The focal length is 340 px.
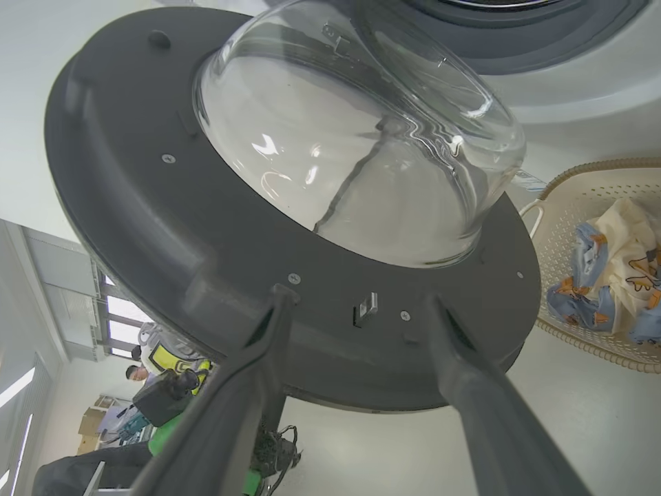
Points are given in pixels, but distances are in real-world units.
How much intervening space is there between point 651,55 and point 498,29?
14.2cm

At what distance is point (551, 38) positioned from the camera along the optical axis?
30.5 cm

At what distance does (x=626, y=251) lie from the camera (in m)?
0.373

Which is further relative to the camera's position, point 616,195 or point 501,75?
point 616,195

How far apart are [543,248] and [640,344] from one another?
18.5 centimetres

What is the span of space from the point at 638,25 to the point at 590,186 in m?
0.261

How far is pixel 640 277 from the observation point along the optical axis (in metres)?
0.360

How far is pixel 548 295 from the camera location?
49.3 cm

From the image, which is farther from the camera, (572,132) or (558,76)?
(572,132)

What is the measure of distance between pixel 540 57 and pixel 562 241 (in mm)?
297

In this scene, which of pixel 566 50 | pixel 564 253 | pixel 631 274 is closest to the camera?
pixel 566 50

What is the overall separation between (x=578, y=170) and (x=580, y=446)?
15.21 inches

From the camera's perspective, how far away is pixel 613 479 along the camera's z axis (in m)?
0.391

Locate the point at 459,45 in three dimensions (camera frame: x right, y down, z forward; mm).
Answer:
(145, -227, 365)

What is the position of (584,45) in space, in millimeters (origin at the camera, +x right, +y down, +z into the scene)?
(230, -184, 283)

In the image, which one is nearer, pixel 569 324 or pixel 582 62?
pixel 582 62

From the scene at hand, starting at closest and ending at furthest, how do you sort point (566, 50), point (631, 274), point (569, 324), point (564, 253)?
point (566, 50) → point (631, 274) → point (569, 324) → point (564, 253)

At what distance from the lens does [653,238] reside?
38.8 cm

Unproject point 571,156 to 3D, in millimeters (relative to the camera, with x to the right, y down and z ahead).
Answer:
(340, -130, 451)

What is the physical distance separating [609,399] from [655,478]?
0.330 ft

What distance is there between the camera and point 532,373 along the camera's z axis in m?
0.553

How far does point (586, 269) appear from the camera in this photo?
430mm

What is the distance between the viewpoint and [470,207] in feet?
0.635
